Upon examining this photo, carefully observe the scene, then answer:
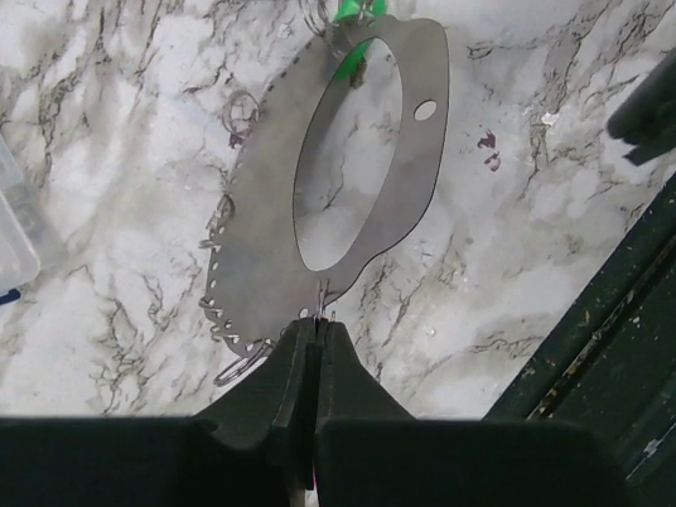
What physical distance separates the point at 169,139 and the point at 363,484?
27.4 centimetres

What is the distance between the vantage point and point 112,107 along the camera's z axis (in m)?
0.27

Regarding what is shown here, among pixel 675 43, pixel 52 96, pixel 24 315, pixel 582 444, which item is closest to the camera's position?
pixel 582 444

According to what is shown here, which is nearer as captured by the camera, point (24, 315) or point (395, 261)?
point (395, 261)

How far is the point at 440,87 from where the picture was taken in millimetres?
260

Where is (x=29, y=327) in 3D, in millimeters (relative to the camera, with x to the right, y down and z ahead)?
(-190, 45, 301)

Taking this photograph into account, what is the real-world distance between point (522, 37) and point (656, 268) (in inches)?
5.77

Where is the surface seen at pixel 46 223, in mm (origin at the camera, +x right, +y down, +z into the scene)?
(-169, -17, 287)

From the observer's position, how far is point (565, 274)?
275 millimetres

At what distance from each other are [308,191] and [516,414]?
7.18 inches

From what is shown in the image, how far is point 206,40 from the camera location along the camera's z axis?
0.869 feet

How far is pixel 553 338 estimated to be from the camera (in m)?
0.28

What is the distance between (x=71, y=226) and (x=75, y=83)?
0.261 feet

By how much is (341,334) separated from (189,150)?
0.618ft

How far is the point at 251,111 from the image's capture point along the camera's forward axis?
0.27 meters

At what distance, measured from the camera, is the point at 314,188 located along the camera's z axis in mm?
275

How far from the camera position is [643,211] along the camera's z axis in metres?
0.27

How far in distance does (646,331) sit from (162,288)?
28.2 cm

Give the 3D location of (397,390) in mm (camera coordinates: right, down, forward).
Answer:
(36, 82, 294)

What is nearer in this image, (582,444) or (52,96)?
(582,444)

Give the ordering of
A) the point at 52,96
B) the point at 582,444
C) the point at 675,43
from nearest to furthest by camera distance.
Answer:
the point at 582,444, the point at 675,43, the point at 52,96

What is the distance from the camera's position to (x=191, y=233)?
0.932ft
